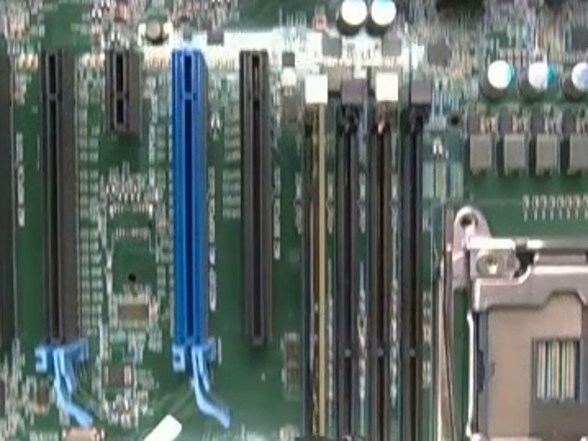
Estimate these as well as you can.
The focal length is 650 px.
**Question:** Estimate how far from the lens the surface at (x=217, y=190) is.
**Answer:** Roughly 20.5 centimeters.

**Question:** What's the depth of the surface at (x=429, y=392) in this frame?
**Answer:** Roughly 20.5 centimeters.

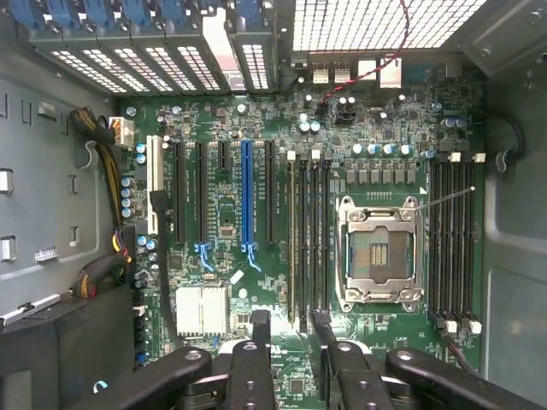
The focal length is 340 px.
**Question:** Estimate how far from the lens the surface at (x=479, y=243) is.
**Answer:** Roughly 29.5 centimeters.

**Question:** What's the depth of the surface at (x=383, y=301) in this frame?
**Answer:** Roughly 29.6 centimeters.

